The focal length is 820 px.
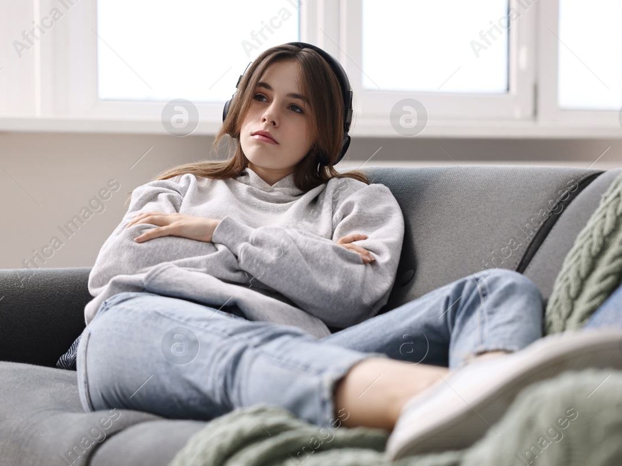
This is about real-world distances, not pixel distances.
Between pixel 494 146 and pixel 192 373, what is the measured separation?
6.59ft

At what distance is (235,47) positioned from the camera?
2655 millimetres

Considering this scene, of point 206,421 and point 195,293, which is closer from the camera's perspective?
point 206,421

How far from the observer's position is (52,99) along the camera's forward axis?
8.11ft

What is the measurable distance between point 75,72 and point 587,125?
1.76 metres

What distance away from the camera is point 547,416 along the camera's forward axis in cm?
57

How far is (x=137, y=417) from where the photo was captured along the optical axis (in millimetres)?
1067

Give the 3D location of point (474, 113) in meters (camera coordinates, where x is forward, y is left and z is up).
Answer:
(2.88, -0.57, 0.42)

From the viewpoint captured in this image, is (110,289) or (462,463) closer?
(462,463)

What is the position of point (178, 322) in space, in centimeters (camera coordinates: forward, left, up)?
(112, 18, -12)

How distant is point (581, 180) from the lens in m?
1.36

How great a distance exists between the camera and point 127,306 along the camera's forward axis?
1239 millimetres

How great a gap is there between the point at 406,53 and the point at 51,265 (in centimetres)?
138

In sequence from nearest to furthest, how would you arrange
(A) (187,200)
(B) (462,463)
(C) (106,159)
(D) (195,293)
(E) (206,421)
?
(B) (462,463) → (E) (206,421) → (D) (195,293) → (A) (187,200) → (C) (106,159)

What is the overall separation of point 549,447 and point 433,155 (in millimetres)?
2249

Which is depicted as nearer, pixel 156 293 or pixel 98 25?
pixel 156 293

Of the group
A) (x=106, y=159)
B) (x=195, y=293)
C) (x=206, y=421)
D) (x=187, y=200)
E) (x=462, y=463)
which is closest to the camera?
(x=462, y=463)

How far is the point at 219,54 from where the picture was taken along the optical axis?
2644mm

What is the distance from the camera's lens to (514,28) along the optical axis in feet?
9.47

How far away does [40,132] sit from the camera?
2.42 metres

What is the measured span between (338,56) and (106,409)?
1.79m

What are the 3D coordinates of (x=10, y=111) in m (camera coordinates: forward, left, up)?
(2.46, 0.91, 0.37)

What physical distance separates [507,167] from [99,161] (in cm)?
142
